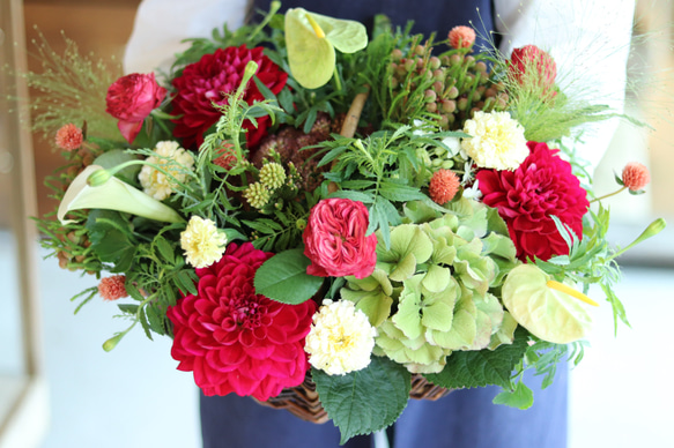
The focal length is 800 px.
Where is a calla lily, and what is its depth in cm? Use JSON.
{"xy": [112, 199], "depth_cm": 68.4}
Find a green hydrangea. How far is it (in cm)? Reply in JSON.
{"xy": [438, 285], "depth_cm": 67.2}
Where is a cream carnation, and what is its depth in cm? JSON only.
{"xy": [340, 338], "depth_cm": 65.6}
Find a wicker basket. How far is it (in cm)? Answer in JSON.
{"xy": [316, 411], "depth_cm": 78.6}
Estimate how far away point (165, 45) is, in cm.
99.0
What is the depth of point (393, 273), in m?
0.684
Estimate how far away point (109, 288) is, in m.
0.734
